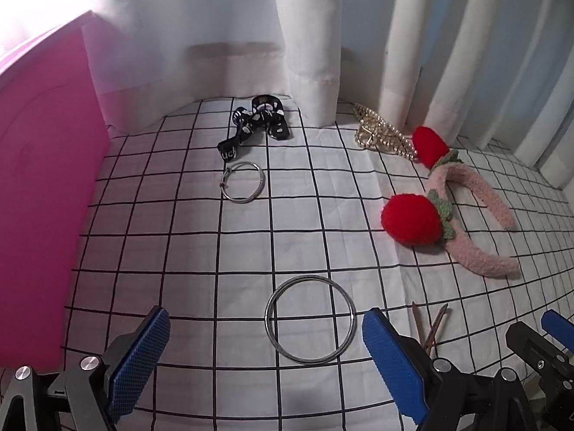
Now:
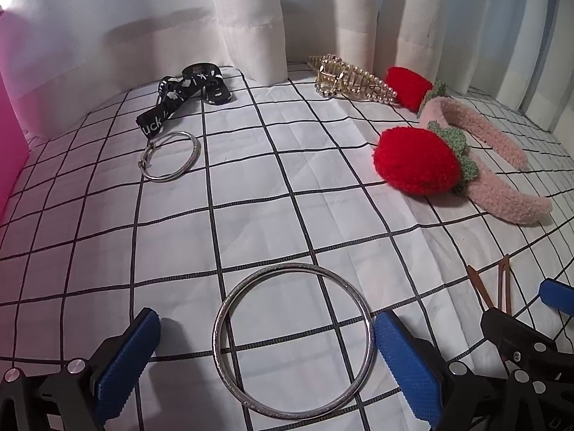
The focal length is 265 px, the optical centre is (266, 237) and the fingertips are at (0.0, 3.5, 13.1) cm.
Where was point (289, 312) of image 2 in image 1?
[310, 303]
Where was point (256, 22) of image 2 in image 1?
[319, 77]
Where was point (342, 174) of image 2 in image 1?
[358, 220]
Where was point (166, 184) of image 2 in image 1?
[240, 205]
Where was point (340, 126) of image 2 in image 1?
[366, 178]
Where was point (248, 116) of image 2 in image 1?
[301, 158]
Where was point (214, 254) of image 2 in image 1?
[271, 262]
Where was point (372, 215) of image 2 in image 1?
[371, 253]
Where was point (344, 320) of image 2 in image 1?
[339, 313]
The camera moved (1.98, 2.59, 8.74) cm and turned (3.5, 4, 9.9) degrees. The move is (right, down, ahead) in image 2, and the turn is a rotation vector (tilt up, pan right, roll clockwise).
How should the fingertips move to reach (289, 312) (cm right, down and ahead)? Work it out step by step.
Match in image 1: (310, 303)
Lens distortion: too large to triangulate
Depth ≈ 11.5 cm
Right of the camera ≈ 1.1 cm
Down from the camera ≈ 3.4 cm
Offset = (right, down, depth) - fingertips = (1.1, 3.4, 11.5) - (0.0, 3.5, 13.1) = (1.1, -0.1, -1.6) cm
Would closing now pinch that exact spot? yes
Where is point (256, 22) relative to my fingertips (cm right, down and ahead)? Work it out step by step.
Match in image 1: (319, 77)
Lens distortion: too large to triangulate
Depth ≈ 18.2 cm
Right of the camera ≈ -0.9 cm
Down from the camera ≈ -19.6 cm
Offset = (right, down, depth) - fingertips = (-0.9, -19.6, 18.2) - (0.0, 3.5, 13.1) = (-0.9, -23.1, 5.1) cm
Would closing now pinch that exact spot? no
